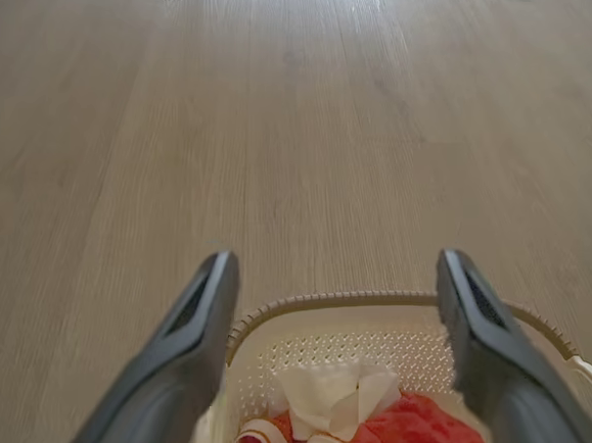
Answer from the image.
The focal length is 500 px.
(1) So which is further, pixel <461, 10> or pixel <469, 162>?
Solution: pixel <461, 10>
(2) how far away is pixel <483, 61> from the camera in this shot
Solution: roughly 98.1 centimetres
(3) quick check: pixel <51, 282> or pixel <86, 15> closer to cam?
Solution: pixel <51, 282>
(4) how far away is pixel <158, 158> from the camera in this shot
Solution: roughly 73.4 centimetres
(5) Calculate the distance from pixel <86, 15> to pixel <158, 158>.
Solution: roughly 42.4 centimetres
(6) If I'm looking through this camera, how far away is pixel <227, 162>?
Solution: roughly 73.7 centimetres
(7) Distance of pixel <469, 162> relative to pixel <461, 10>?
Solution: roughly 54.3 centimetres
